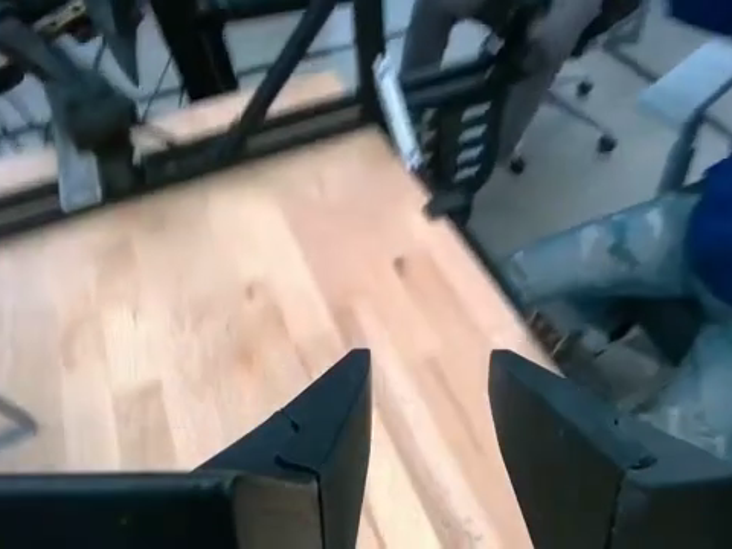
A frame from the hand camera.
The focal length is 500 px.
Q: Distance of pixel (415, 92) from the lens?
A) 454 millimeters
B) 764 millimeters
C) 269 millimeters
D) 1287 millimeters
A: B
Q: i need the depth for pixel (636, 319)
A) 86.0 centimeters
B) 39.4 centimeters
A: A
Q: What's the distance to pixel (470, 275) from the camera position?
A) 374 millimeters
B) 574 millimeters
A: B
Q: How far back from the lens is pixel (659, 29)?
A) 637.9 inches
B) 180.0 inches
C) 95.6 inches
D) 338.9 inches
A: C
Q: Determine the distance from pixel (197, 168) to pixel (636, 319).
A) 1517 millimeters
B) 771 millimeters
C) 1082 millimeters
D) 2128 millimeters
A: B
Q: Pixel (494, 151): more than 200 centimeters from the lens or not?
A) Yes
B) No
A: B
